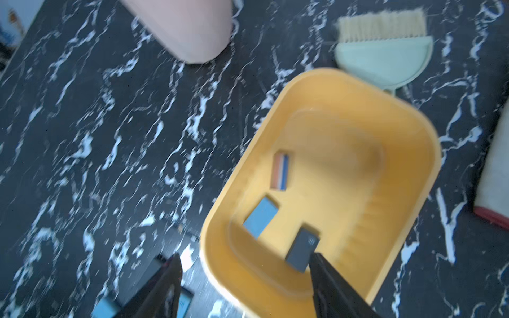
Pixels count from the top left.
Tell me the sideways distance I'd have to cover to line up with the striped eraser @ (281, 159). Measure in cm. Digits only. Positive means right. +4.3
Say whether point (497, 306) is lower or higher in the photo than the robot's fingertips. Lower.
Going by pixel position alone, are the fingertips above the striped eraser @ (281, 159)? No.
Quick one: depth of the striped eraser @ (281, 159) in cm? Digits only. 23.0
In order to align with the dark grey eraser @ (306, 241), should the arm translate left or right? right
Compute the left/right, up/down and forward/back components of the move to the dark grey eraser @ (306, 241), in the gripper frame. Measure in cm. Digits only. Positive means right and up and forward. [+7.1, -9.2, +9.2]
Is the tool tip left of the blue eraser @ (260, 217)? Yes.
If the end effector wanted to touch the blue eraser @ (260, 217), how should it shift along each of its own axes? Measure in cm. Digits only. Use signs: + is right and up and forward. [+1.6, -7.5, +11.1]
